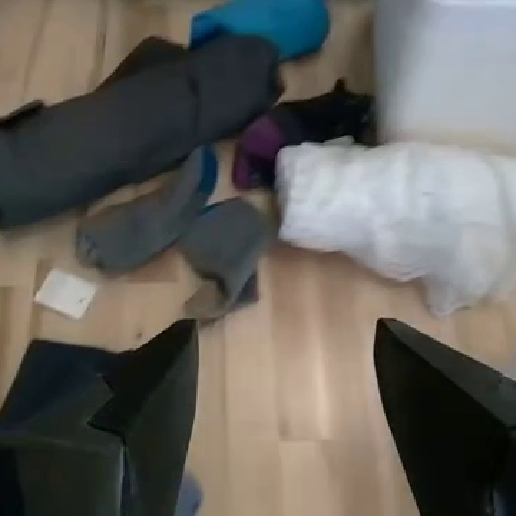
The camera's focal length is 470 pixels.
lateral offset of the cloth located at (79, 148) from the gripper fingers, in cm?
Left: 15.5 cm
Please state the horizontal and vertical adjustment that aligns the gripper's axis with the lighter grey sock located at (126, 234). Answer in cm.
Left: 11.8 cm; down: 7.4 cm
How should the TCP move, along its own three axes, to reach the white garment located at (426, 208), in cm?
Right: 14.5 cm; down: 4.1 cm; forward: 28.8 cm
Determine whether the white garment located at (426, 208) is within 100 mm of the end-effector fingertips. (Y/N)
N
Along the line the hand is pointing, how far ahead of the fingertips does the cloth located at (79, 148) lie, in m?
0.326 m
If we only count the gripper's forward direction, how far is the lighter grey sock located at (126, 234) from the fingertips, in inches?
12.5 in
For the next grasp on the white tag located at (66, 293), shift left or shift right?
Left
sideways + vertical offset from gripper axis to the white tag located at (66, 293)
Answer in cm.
Left: 17.2 cm; down: 12.3 cm
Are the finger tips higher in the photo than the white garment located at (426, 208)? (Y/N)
N
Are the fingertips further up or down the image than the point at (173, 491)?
Up
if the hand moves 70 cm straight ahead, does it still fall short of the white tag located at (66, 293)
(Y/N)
N
